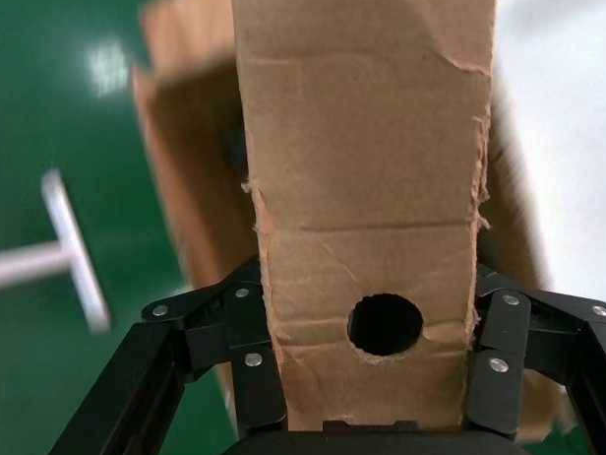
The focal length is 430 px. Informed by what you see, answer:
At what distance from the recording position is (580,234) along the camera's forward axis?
18.59 inches

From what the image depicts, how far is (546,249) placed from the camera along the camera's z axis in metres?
0.483

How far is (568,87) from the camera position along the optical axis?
0.441m

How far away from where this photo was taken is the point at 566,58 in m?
0.436

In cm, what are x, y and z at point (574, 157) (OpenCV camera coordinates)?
(29.5, -7.6, 45.6)

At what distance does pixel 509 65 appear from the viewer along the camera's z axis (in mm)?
446

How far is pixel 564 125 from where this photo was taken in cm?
45.0

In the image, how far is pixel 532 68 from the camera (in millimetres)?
443

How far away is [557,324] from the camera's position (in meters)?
0.113

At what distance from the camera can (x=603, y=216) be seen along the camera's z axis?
18.24 inches
